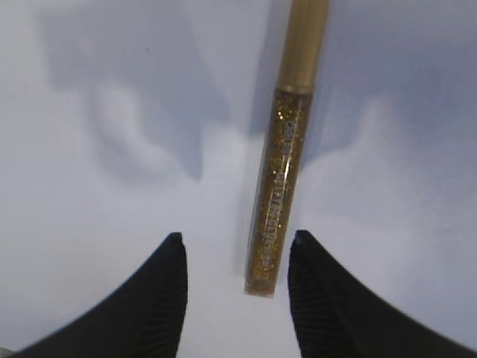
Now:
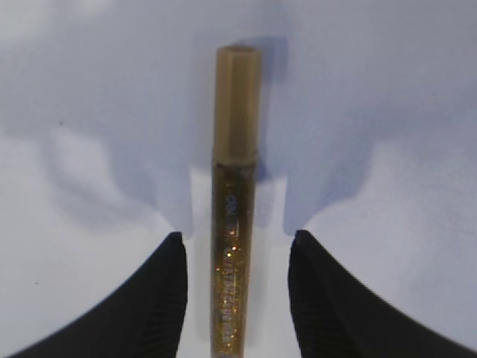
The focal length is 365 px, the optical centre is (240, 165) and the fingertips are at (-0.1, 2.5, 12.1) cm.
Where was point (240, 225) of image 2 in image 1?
[294, 151]
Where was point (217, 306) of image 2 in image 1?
[261, 230]
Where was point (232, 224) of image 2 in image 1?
[287, 149]
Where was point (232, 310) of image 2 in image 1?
[275, 234]
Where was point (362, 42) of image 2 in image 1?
out of view
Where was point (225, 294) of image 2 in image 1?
[271, 217]
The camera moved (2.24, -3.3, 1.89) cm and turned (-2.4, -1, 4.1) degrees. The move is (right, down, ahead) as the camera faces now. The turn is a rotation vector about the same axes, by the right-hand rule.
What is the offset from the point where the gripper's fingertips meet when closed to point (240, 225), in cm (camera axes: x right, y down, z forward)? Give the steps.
Match in image 1: (294, 151)
Lens distortion: small
With the camera's turn undone = (294, 151) rotated by (2.4, 1, -4.1) degrees = (299, 132)
Parallax in y = 132 - 225 = -93 px
Pixels from centre = 132 - 165 = -33 px
Depth = (focal length * move down - pixels from centre * move ahead) / parallax = (365 * (-3.3) - (-33) * 1.89) / (-93) = (-1204.5 - (-62.37)) / (-93) = -1142.13 / (-93) = 12.3 cm
Right of the camera = (x - centre x) * depth / focal length = (240 - 240) * 12.3 / 365 = 0.0 cm
Down from the camera = (y - centre y) * depth / focal length = (225 - 165) * 12.3 / 365 = 2.0 cm
Offset = (right, down, depth) - fingertips = (0.0, 2.0, 12.3) - (-0.1, 2.5, 12.1) = (0.1, -0.5, 0.2) cm
Would the fingertips close on that exact spot? yes
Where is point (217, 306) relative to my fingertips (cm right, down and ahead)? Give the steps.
Match in image 1: (261, 230)
Lens distortion: small
With the camera's turn undone = (261, 230) rotated by (2.4, 1, -4.1) degrees = (271, 213)
Parallax in y = 213 - 306 = -93 px
Pixels from centre = 213 - 165 = 48 px
Depth = (focal length * move down - pixels from centre * move ahead) / parallax = (365 * (-3.3) - 48 * 1.89) / (-93) = (-1204.5 - 90.72) / (-93) = -1295.22 / (-93) = 13.9 cm
Right of the camera = (x - centre x) * depth / focal length = (217 - 240) * 13.9 / 365 = -0.9 cm
Down from the camera = (y - centre y) * depth / focal length = (306 - 165) * 13.9 / 365 = 5.4 cm
Offset = (right, down, depth) - fingertips = (-0.9, 5.4, 13.9) - (-0.1, 2.5, 12.1) = (-0.8, 2.9, 1.8) cm
Would the fingertips close on that exact spot? no
